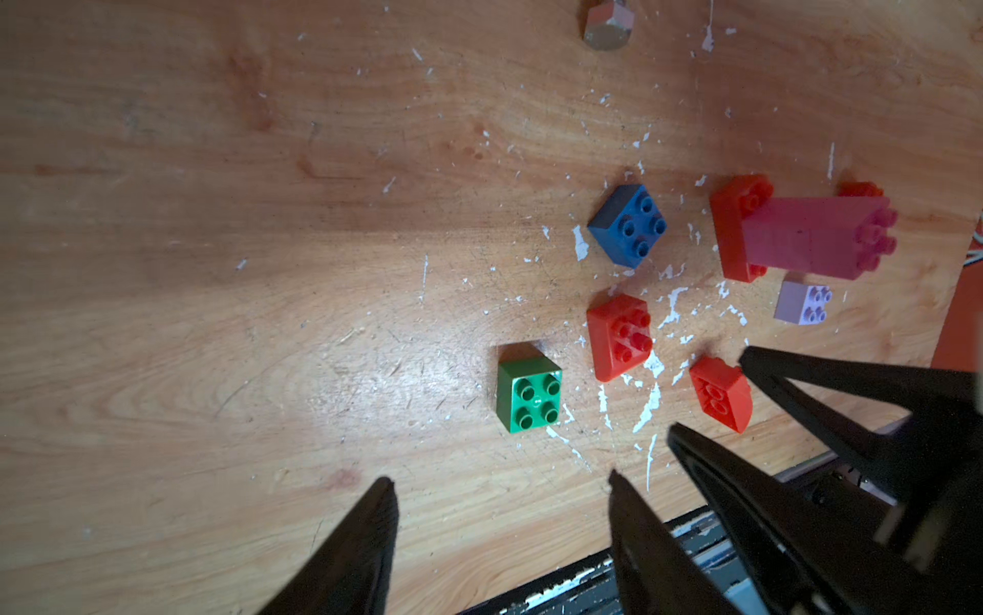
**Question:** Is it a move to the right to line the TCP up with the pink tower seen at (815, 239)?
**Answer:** Yes.

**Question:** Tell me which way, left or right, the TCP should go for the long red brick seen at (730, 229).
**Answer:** From what I can see, right.

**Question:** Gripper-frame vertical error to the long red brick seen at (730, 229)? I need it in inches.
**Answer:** Go 0.8 in up.

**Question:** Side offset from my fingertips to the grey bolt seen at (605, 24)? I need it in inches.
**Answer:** 2.0 in right, approximately.

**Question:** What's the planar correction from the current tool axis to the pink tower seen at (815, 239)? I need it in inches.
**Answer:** Move the gripper 7.2 in right and 1.1 in up.

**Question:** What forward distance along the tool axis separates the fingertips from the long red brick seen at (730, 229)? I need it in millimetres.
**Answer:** 170 mm forward.

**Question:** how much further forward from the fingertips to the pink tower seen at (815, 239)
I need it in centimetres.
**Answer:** That'd be 12.7 cm.

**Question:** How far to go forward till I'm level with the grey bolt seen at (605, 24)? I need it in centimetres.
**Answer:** Roughly 13.4 cm.

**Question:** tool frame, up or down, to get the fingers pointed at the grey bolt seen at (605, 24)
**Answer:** In the tool frame, pointing straight at the grey bolt seen at (605, 24) requires the gripper to move up.

